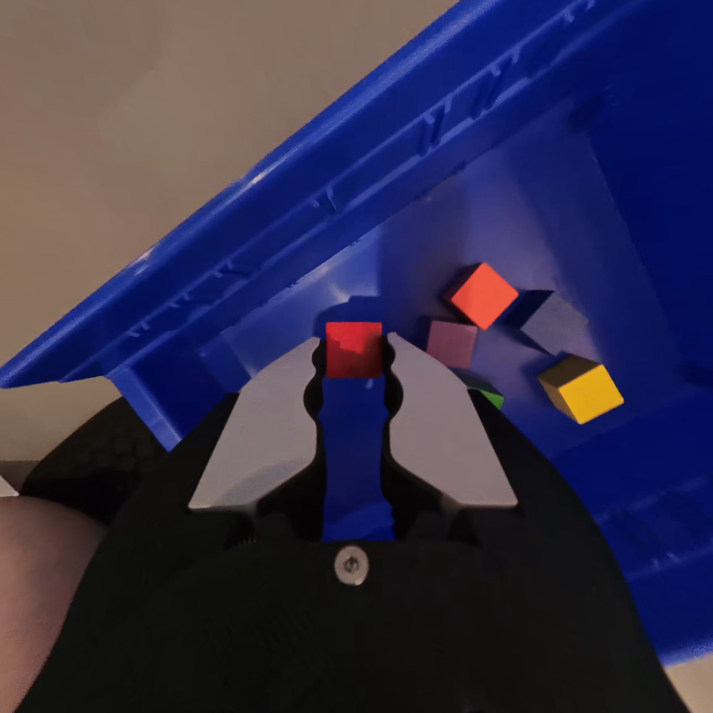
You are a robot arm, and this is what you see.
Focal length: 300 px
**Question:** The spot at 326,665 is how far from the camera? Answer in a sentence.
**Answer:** The spot at 326,665 sits 1.6 inches from the camera.

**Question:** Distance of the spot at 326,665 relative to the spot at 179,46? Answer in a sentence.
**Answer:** The spot at 326,665 lies at a distance from the spot at 179,46 of about 10.5 inches.

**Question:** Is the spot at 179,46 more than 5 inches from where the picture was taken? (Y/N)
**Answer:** Y

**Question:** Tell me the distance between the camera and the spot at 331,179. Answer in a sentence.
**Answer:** The camera depth at the spot at 331,179 is 4.1 inches.

